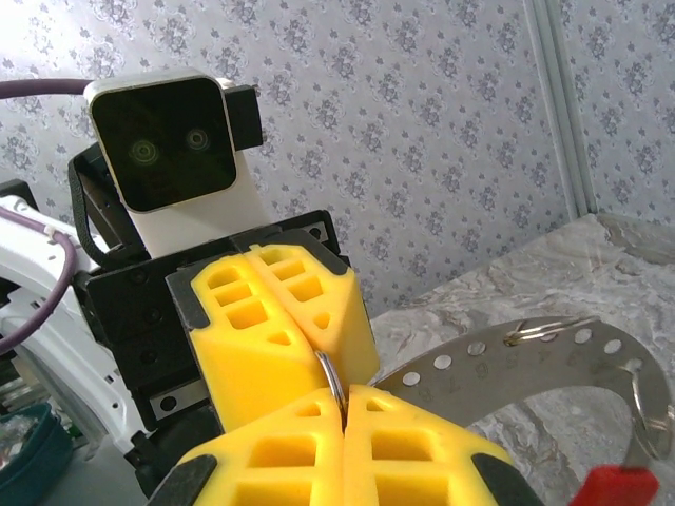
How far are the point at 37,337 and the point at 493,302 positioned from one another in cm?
59.6

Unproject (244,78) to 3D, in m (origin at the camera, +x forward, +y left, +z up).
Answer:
(0.655, 0.151, 0.280)

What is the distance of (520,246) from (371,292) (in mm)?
324

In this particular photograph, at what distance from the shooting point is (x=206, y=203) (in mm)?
159

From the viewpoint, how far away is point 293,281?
123 millimetres

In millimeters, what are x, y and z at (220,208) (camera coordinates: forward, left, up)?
(163, 47, 18)

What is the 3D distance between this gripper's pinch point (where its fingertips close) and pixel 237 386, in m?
0.028

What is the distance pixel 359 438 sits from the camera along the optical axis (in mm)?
69

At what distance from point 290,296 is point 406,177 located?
0.669 m

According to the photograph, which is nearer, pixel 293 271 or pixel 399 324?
pixel 293 271

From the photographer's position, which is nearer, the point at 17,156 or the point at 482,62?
the point at 17,156

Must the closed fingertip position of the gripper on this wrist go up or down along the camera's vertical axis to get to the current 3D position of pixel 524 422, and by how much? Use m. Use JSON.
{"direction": "down", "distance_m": 0.143}

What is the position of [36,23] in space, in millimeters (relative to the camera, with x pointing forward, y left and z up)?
(582, 431, 328)

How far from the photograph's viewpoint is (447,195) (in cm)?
78.0

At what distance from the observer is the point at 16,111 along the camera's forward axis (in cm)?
60.6

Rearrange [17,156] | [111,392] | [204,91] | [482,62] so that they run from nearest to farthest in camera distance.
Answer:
[204,91]
[111,392]
[17,156]
[482,62]

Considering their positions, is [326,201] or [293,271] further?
[326,201]

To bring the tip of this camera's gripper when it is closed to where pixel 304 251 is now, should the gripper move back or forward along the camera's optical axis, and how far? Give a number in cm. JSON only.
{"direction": "forward", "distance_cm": 4.7}

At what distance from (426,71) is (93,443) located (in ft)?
2.806

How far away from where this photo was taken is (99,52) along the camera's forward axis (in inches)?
23.84

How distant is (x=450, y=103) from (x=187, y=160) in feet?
2.237

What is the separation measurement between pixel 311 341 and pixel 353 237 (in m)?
0.665

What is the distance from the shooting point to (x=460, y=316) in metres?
0.650

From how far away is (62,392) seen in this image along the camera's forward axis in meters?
0.590

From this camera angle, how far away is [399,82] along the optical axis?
0.707 meters

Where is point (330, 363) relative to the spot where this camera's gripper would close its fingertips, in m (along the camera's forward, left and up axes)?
(0.001, 0.003, 0.010)

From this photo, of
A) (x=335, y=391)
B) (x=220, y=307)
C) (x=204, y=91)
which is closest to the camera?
(x=335, y=391)
